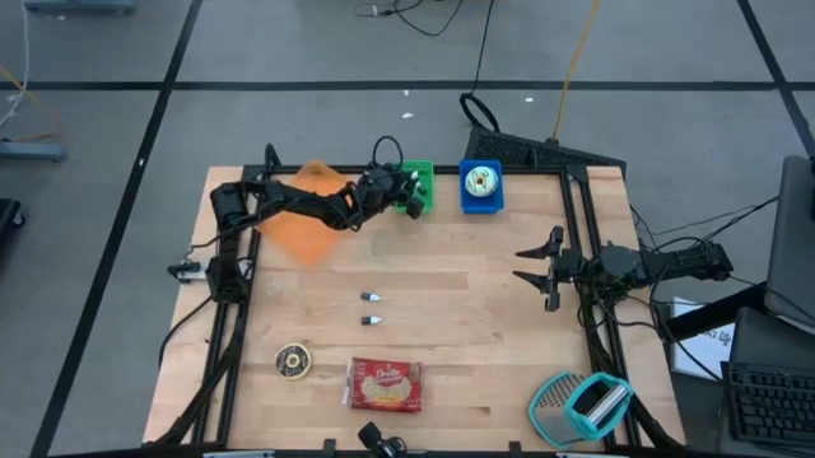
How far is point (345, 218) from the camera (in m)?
0.900
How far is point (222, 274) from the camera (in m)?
0.885
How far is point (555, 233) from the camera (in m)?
0.871
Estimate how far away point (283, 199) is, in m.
0.754
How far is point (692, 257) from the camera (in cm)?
86.2
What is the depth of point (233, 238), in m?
0.793
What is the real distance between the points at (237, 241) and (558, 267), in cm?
66.7
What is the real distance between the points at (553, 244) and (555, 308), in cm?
13.8
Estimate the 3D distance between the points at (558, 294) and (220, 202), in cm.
66.9
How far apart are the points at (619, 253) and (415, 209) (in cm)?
44.6
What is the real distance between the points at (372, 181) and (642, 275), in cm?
59.4
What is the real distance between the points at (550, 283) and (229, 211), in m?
0.645
